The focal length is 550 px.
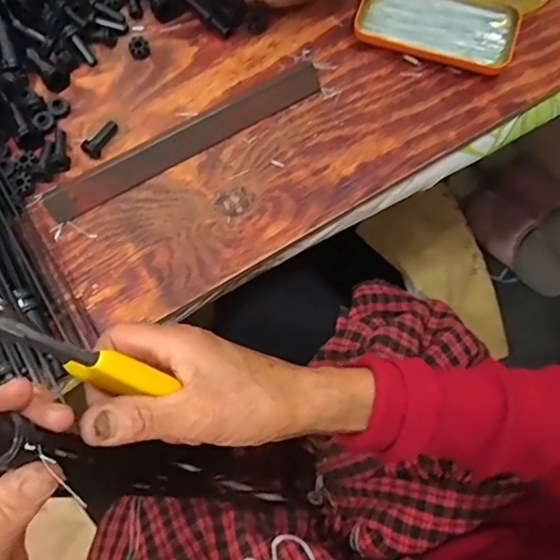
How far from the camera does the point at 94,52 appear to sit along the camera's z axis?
519 millimetres

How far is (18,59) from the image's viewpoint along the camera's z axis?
1.651 feet

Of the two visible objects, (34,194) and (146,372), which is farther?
(34,194)

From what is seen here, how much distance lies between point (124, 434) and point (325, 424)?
0.110 meters

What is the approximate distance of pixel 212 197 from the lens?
475 millimetres

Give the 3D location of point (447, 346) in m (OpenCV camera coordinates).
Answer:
(0.163, 0.064, 0.538)

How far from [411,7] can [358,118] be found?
5.19 inches

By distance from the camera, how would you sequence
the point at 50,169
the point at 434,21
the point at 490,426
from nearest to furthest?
the point at 490,426 → the point at 50,169 → the point at 434,21

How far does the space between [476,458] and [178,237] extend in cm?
28.3

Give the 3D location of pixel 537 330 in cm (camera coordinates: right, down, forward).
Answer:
(57.1, 11.1, 123.3)

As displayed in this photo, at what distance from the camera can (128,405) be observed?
28.4 centimetres

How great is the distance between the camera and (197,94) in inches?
19.87

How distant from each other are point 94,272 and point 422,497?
0.333 meters

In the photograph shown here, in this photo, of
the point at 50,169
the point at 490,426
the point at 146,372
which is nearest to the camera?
the point at 146,372

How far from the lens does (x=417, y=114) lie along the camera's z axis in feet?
1.647

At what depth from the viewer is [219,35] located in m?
0.524

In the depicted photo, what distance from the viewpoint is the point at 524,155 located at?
52.49 inches

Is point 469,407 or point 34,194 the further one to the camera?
point 34,194

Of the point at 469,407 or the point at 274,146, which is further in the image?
the point at 274,146

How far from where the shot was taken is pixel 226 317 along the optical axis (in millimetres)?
586

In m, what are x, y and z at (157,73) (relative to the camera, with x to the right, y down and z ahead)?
(-0.117, -0.196, 0.513)

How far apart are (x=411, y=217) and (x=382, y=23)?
22.28 inches

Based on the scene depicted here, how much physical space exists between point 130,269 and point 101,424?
8.14 inches
